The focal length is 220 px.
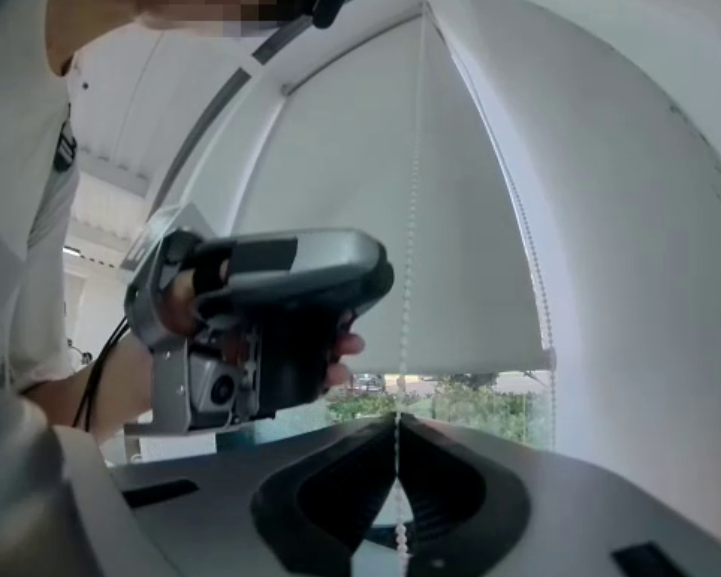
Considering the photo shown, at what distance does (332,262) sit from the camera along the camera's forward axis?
113 mm

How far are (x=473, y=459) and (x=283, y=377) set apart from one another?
122mm

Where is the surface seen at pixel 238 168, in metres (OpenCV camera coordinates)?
(-0.439, -0.422, 0.729)

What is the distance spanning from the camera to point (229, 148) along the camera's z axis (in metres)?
0.707

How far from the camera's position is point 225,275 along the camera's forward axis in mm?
115

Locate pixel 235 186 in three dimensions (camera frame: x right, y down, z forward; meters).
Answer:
(-0.431, -0.347, 0.715)

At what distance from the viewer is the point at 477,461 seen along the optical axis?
0.053 metres

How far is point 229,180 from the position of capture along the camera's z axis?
70.0 cm

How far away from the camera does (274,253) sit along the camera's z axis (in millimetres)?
118

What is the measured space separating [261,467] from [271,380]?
0.084 meters

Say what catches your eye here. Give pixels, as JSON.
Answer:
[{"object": "bead chain", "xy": [410, 218]}, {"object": "beads", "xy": [401, 534]}]

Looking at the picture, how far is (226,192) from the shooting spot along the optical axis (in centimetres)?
68.7

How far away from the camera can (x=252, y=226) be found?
607 millimetres
